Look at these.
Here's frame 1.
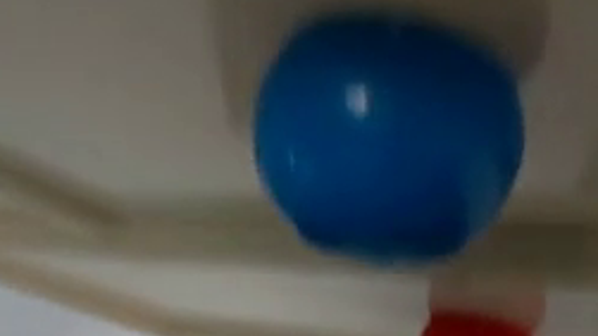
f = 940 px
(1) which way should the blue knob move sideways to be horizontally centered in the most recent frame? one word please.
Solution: left
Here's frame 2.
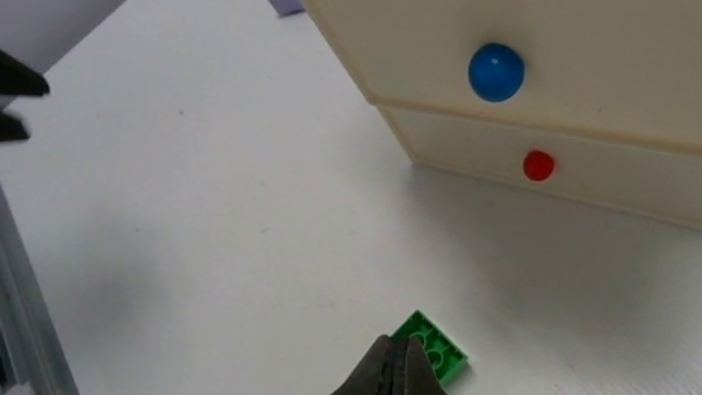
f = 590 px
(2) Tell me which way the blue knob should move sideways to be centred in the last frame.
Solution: left
